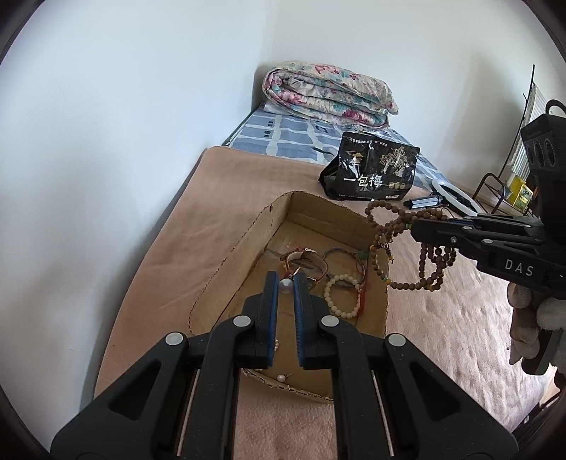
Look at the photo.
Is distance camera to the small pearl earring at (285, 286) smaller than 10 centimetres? Nope.
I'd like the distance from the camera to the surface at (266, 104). 100.1 centimetres.
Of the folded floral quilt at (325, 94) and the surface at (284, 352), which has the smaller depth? The surface at (284, 352).
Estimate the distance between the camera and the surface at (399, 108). 136.5 centimetres.
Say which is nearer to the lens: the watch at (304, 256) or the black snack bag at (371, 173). The watch.
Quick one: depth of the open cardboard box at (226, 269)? 22.0 centimetres.
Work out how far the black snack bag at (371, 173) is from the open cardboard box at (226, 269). 37.7 centimetres.
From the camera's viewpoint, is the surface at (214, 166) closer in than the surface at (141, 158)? Nope.
